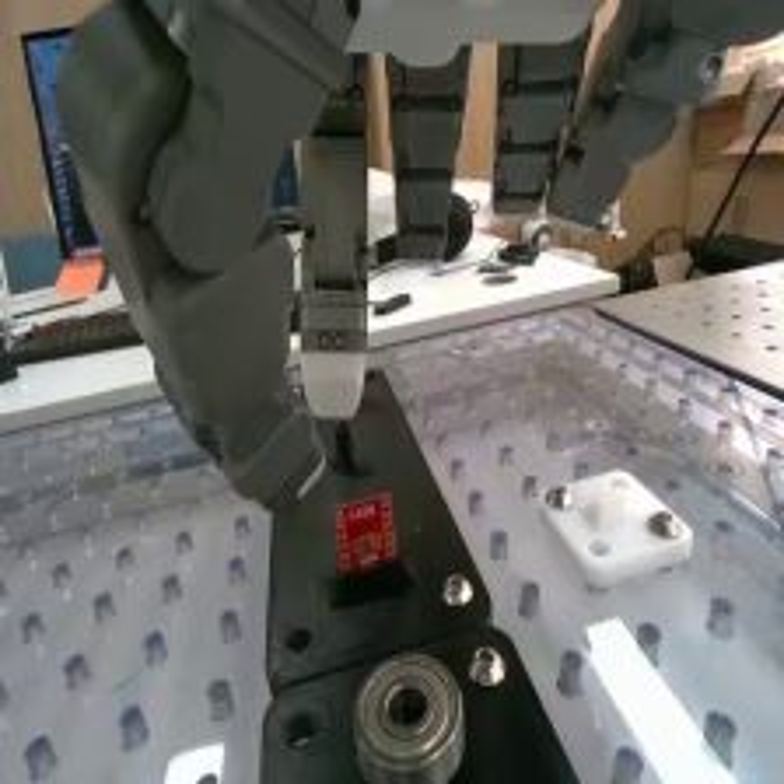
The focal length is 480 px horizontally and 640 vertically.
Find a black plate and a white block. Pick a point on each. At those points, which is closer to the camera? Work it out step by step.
Black plate: pixel (428, 610), depth ≈ 14.6 cm
White block: pixel (617, 526), depth ≈ 16.7 cm
Depths: 14.6 < 16.7
Answer: black plate
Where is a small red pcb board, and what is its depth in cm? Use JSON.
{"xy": [365, 533], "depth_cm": 15.6}
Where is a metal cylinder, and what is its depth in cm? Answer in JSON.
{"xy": [407, 715], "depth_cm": 10.8}
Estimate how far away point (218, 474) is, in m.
0.25
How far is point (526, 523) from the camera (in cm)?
18.6
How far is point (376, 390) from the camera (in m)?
0.29
